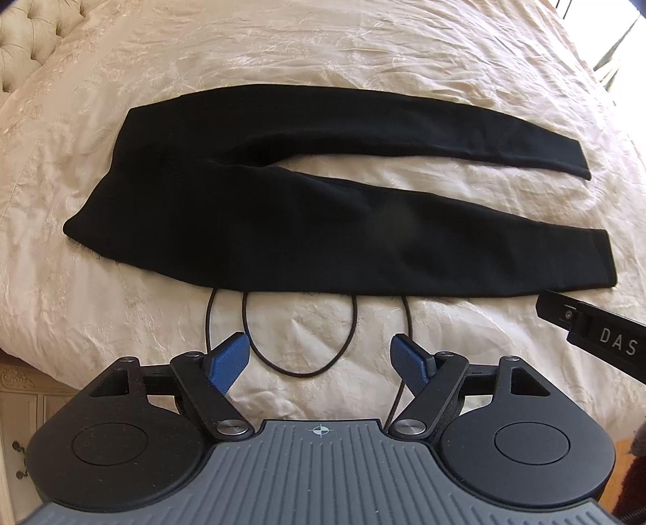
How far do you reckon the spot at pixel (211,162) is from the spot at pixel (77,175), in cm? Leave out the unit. 32.5
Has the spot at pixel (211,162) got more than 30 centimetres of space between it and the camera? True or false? True
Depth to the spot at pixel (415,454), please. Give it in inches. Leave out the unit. 2.0
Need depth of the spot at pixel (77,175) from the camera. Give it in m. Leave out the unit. 0.413
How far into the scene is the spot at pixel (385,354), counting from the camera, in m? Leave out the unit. 0.294
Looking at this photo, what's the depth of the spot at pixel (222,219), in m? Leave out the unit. 0.331
